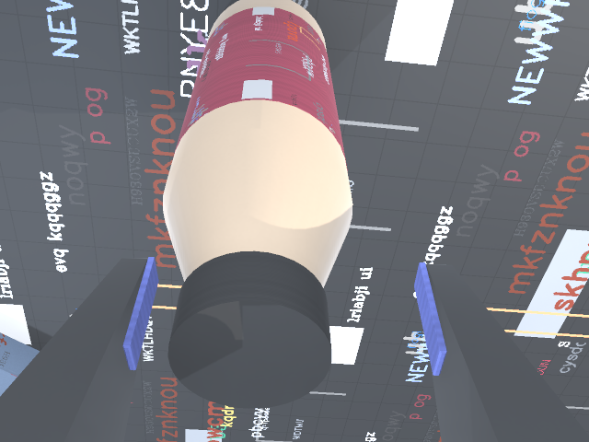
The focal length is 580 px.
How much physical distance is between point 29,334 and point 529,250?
269 millimetres

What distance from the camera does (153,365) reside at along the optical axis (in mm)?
335

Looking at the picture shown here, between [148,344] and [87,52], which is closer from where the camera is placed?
[87,52]

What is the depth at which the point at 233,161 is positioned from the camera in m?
0.124

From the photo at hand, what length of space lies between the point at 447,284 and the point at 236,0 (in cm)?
14.3

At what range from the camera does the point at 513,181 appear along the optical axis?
26.3cm

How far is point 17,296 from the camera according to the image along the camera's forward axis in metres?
0.300

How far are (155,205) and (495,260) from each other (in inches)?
6.66

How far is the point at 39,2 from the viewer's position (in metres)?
0.211

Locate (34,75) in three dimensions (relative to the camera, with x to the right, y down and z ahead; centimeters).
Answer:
(-10.3, -5.7, 22.8)

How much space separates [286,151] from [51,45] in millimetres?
142

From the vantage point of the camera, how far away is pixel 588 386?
1.162ft

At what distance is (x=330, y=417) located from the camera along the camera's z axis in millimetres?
369

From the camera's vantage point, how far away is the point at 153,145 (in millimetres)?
248

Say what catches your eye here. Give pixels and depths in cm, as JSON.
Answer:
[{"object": "bottle", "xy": [257, 210], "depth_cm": 11.6}]

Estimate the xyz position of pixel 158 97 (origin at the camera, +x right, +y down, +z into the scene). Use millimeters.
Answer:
(-55, -50, 235)

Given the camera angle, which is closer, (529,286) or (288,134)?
(288,134)

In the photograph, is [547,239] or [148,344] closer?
[547,239]
